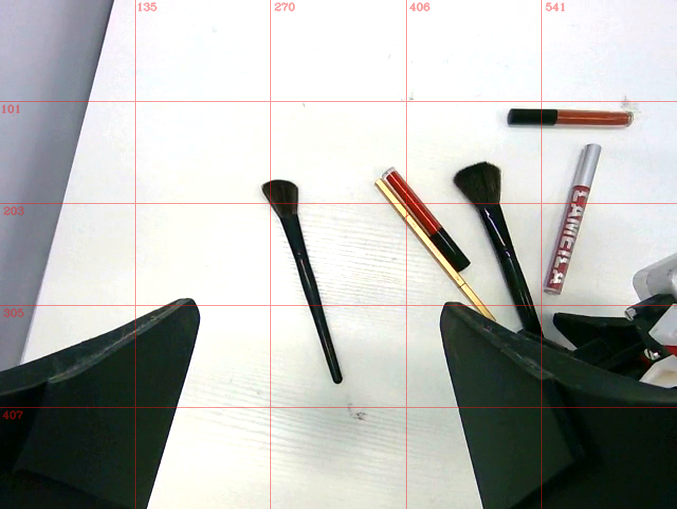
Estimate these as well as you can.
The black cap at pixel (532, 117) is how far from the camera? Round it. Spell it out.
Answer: thirty-five centimetres
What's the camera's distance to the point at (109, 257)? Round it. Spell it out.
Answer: thirty-five centimetres
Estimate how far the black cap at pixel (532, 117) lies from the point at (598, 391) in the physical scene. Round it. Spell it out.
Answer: thirty-four centimetres
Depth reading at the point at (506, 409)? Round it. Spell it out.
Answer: nine centimetres
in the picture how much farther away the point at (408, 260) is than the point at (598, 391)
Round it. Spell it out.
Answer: twenty-eight centimetres
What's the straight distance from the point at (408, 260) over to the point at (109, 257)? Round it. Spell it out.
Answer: twenty-five centimetres
